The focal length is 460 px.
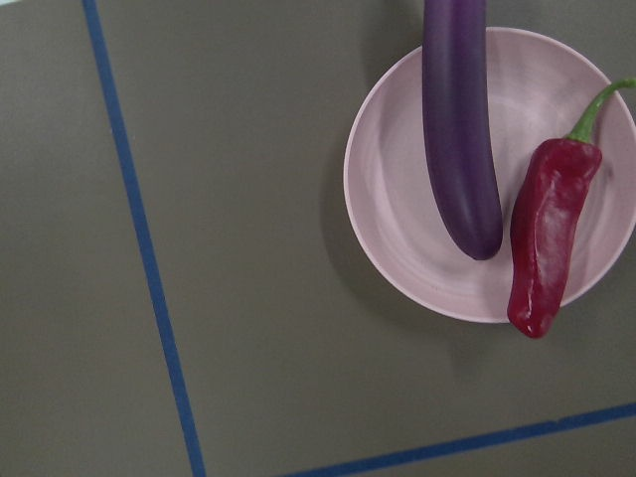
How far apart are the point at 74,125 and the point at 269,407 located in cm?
25.6

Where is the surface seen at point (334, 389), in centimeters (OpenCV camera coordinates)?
(1.2, 11.0, 34.2)

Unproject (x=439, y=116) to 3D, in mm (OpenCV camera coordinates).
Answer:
(79, -80, 298)

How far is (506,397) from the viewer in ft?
1.11

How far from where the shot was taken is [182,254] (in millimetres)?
343

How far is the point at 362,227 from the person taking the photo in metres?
0.32

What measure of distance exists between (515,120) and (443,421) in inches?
8.86

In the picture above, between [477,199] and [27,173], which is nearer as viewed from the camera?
[477,199]

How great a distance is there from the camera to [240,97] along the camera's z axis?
0.34 metres

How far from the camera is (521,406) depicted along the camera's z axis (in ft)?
1.11

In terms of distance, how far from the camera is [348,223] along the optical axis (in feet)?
1.11

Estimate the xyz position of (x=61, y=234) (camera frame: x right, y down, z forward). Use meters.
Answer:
(-0.193, -0.005, 0.345)

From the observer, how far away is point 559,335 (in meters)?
0.34

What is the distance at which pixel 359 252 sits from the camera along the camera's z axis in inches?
13.35

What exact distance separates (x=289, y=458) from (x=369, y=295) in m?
0.14

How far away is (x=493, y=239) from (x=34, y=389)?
1.166 feet

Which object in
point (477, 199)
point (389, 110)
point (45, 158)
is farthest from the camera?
point (45, 158)

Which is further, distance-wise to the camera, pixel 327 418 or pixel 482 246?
pixel 327 418

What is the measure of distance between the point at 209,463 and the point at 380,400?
137mm

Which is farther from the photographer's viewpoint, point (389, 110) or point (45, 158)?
point (45, 158)

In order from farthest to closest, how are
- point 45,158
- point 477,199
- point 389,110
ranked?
point 45,158
point 389,110
point 477,199

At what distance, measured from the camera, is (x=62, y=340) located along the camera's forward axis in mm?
348

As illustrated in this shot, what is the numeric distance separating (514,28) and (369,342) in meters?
0.24
